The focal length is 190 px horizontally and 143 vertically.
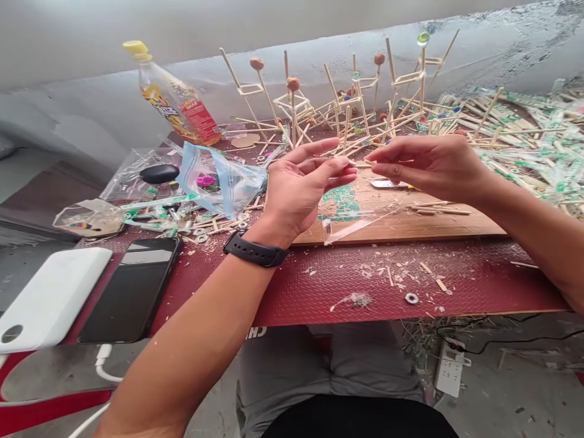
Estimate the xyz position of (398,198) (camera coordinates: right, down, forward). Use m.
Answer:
(0.160, -0.040, 0.268)

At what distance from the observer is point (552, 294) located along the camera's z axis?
0.171 meters

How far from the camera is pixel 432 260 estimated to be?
221 mm

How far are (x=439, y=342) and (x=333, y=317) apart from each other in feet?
3.264

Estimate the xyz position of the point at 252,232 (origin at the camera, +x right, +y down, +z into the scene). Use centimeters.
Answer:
(-3.7, 1.8, 19.6)

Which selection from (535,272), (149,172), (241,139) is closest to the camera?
(535,272)

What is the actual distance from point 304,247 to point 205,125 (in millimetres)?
418

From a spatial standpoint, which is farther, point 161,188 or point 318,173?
point 161,188

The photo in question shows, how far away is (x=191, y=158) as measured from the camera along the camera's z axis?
1.102 feet

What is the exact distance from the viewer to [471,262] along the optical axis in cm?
20.9

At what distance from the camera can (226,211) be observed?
0.313 m

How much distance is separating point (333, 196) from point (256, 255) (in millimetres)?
172

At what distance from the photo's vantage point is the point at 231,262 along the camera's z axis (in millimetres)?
193

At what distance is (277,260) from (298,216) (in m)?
0.064

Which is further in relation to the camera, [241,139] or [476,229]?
[241,139]

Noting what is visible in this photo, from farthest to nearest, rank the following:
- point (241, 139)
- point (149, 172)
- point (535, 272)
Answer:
point (241, 139), point (149, 172), point (535, 272)

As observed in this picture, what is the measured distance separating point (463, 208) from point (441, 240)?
0.226 feet

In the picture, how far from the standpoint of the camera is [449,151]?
15.7cm

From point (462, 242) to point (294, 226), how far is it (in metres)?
0.229

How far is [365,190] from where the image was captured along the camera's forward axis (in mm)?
290

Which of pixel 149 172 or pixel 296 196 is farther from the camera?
pixel 149 172

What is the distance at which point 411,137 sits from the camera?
0.172 meters

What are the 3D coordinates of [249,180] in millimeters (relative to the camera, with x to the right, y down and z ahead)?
(-67, -83, 334)
